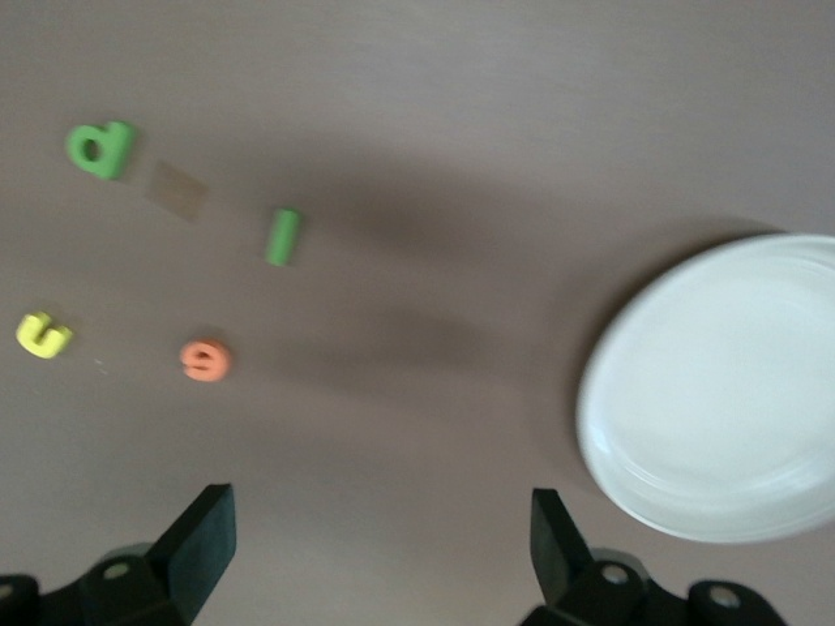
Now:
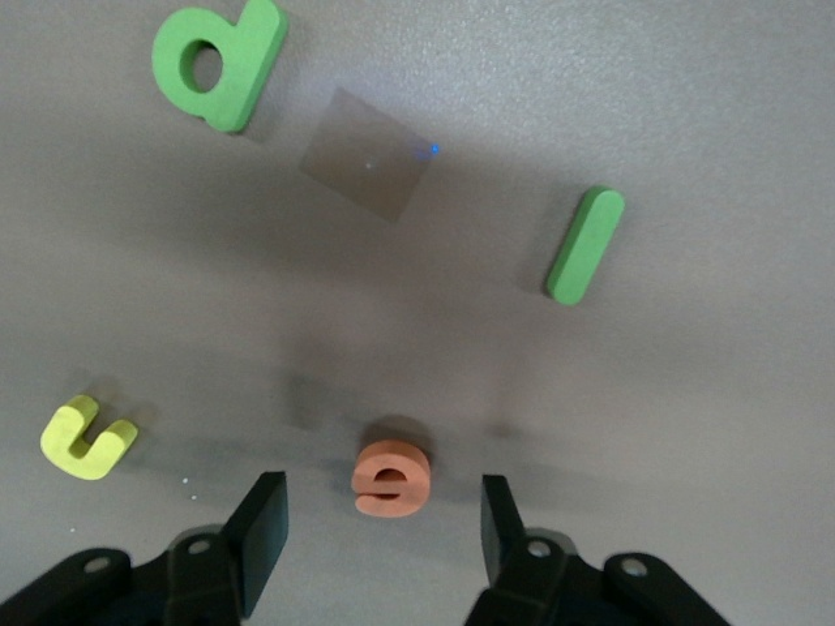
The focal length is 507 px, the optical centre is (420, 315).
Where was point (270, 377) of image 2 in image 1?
[139, 303]
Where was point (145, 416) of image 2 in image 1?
[76, 324]
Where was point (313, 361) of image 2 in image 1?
[160, 294]
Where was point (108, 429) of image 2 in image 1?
[55, 330]
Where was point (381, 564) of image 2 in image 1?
[209, 412]
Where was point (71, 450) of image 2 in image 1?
[33, 340]
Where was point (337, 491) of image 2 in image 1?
[180, 367]
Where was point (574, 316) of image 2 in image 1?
[288, 271]
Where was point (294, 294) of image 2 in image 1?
[147, 258]
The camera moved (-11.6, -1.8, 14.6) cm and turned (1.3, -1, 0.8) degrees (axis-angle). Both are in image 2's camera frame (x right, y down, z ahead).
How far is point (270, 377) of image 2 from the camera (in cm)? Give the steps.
In image 1: (139, 303)
Lens distortion: small
Without the rotation = (139, 303) rotated by (-1.3, 1, -0.8) degrees = (150, 318)
Shift in x = 150 - 270 = -120 px
Pixels from centre = 150 - 420 = -270 px
Depth = (focal length * move right - pixels from centre * move ahead) / shift = (507 * (-11.6) - (-270) * 14.6) / (-120) = (-5881.2 - (-3942)) / (-120) = -1939.2 / (-120) = 16.2 cm
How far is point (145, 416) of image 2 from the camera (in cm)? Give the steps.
In image 1: (76, 324)
Lens distortion: small
Without the rotation = (76, 324) rotated by (-1.3, 1, -0.8) degrees = (89, 340)
Shift in y = 340 - 416 = -76 px
Pixels from centre = 340 - 315 = 25 px
Depth = (focal length * move down - pixels from centre * move ahead) / shift = (507 * (-1.8) - 25 * 14.6) / (-76) = (-912.6 - 365) / (-76) = -1277.6 / (-76) = 16.8 cm
